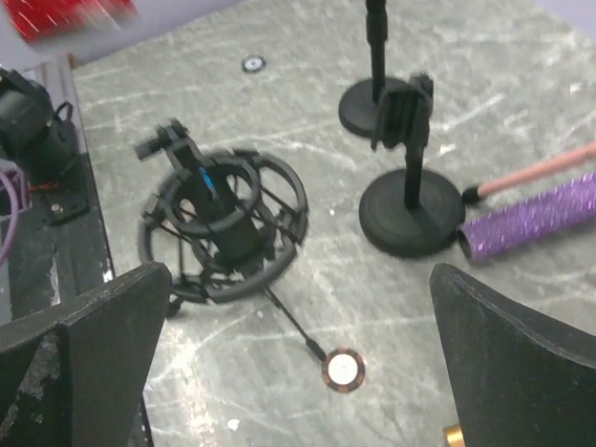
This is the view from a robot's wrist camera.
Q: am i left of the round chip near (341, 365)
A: yes
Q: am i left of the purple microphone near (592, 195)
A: yes
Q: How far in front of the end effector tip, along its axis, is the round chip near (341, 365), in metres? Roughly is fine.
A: 0.09
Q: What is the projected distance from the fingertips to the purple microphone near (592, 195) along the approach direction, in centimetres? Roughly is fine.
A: 23
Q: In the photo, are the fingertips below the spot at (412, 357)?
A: no
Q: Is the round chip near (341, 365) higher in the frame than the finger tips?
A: no
